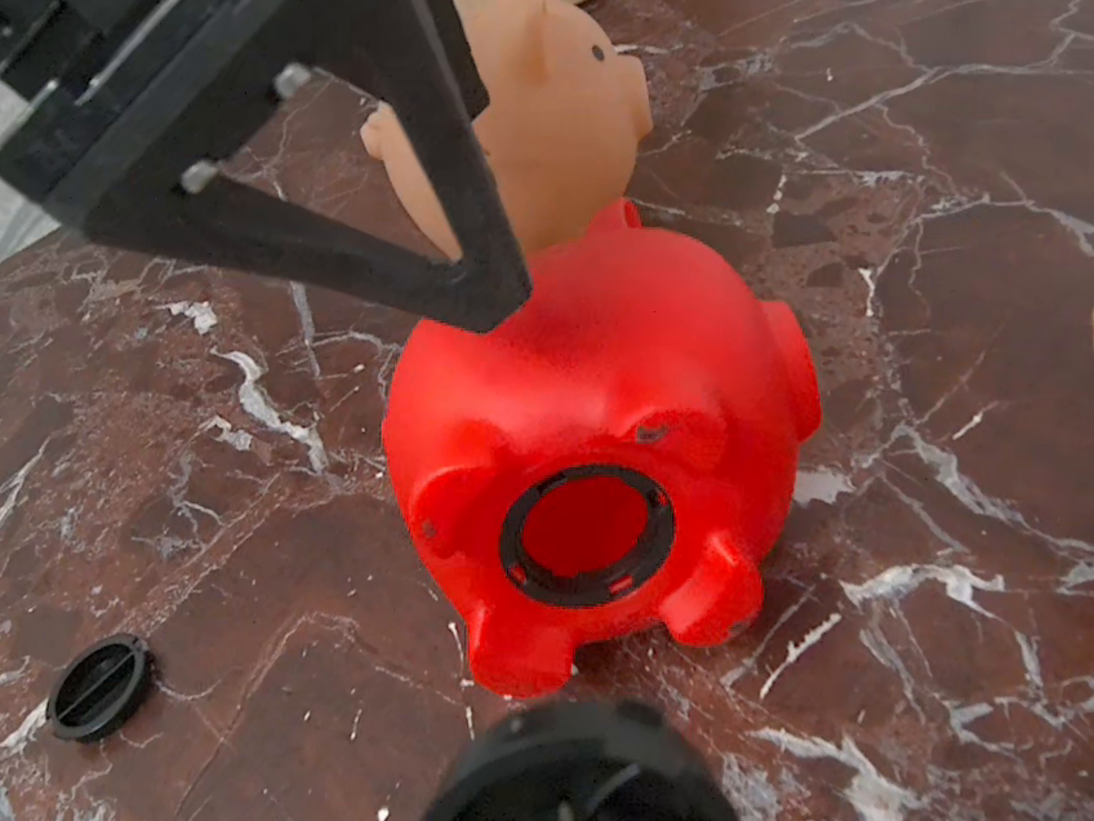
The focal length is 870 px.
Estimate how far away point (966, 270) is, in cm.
33.0
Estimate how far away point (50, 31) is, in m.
0.14
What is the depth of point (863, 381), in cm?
30.6
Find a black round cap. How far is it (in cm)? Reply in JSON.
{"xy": [103, 687], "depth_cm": 29.7}
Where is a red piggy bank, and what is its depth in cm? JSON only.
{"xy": [594, 440], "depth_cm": 20.1}
